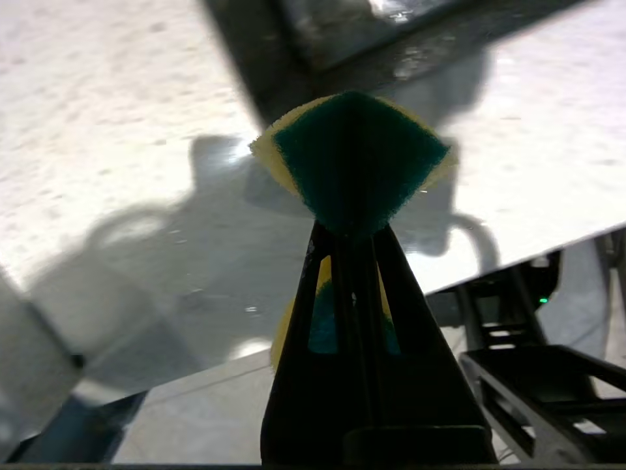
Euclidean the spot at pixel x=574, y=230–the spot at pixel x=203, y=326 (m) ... 0.19
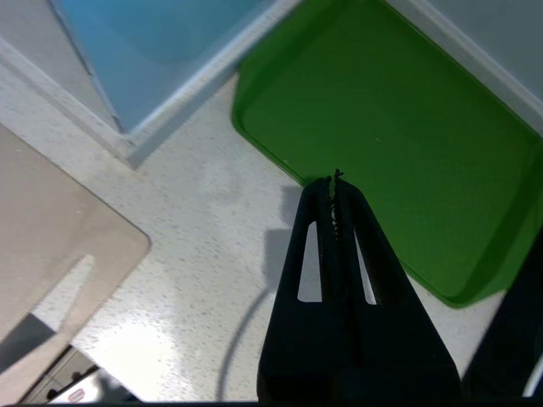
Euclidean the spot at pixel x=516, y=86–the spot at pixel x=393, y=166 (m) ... 0.20
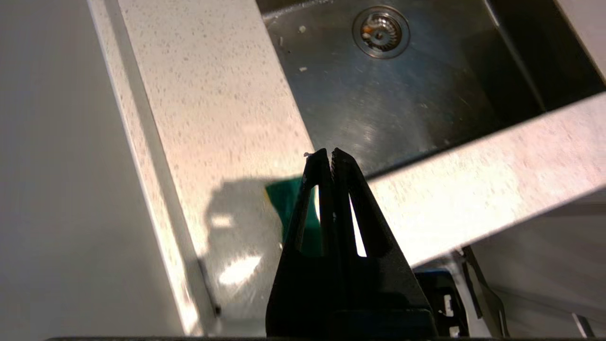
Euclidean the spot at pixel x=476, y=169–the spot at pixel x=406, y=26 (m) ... 0.42
